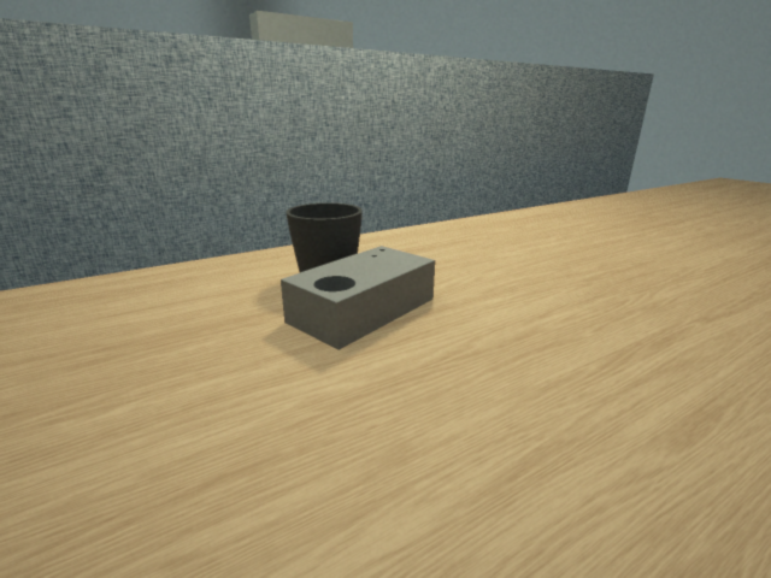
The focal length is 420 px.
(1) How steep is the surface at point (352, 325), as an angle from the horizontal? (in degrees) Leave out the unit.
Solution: 90
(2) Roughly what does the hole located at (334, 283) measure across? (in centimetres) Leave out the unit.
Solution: 4
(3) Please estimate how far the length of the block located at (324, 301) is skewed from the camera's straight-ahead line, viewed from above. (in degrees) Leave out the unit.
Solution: 41
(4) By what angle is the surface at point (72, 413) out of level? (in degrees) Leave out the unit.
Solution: 0
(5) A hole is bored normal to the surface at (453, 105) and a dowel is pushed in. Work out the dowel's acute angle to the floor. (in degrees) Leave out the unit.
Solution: 0
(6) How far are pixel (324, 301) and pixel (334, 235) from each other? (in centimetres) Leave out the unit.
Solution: 11
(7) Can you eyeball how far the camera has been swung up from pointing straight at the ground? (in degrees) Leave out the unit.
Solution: 67
